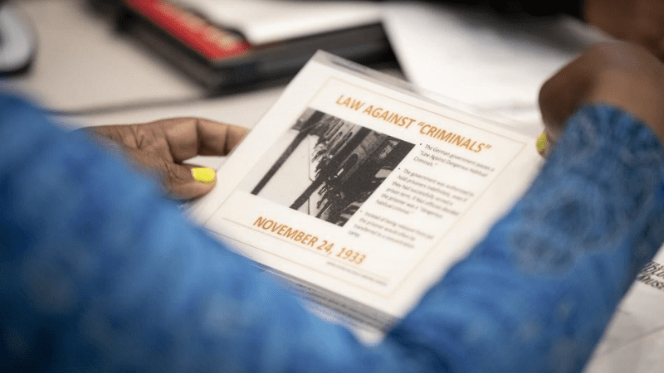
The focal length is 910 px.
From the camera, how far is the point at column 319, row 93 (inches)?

About 25.2 in

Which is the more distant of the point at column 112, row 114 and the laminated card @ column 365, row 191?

The point at column 112, row 114

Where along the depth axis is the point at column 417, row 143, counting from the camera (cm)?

About 61.2 cm

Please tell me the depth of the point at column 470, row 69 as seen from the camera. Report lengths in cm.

About 83.6 cm

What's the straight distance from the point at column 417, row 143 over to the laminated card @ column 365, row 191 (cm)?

About 5.0 cm

